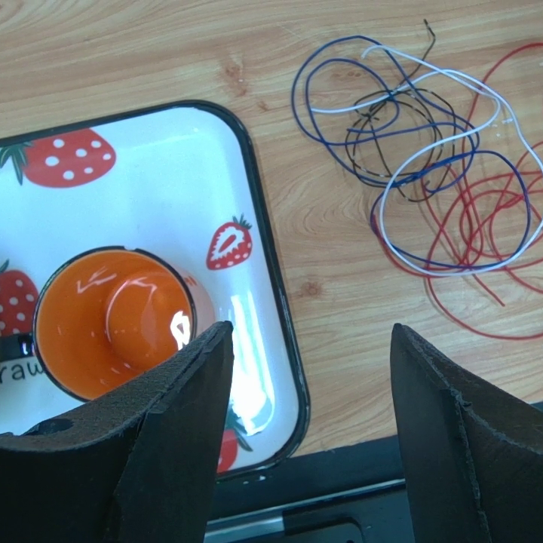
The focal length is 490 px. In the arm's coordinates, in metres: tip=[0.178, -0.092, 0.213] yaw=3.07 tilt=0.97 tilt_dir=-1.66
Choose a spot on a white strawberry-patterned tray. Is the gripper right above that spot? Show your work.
White strawberry-patterned tray: pixel (164, 141)
Going straight down, the gripper lands at: (305, 330)
Error right in the picture ~ -0.105 m
Error up in the picture ~ 0.136 m
Picture right, in the arm's axes = (cos(yaw), sin(yaw)) = (cos(3.07), sin(3.07)) = (-0.997, 0.072)
Picture up, in the arm's axes = (-sin(yaw), cos(yaw)) = (-0.072, -0.997)
Move = error right * picture right + error up * picture up = -0.105 * (-0.997, 0.072) + 0.136 * (-0.072, -0.997) = (0.095, -0.143) m
New position = tip + move = (0.178, -0.092) + (0.095, -0.143) = (0.273, -0.235) m
Distance to move = sqrt(0.095**2 + (-0.143)**2) = 0.172 m
Lined up (within 0.02 m)? 0.172 >= 0.02, so no
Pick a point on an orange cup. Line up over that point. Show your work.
Orange cup: pixel (113, 322)
Going straight down, the gripper lands at: (305, 330)
Error right in the picture ~ -0.135 m
Error up in the picture ~ 0.003 m
Picture right, in the arm's axes = (cos(yaw), sin(yaw)) = (cos(3.07), sin(3.07)) = (-0.997, 0.072)
Picture up, in the arm's axes = (-sin(yaw), cos(yaw)) = (-0.072, -0.997)
Move = error right * picture right + error up * picture up = -0.135 * (-0.997, 0.072) + 0.003 * (-0.072, -0.997) = (0.134, -0.013) m
New position = tip + move = (0.178, -0.092) + (0.134, -0.013) = (0.312, -0.105) m
Distance to move = sqrt(0.134**2 + (-0.013)**2) = 0.135 m
Lined up to begin with (within 0.02 m)? 0.135 >= 0.02, so no
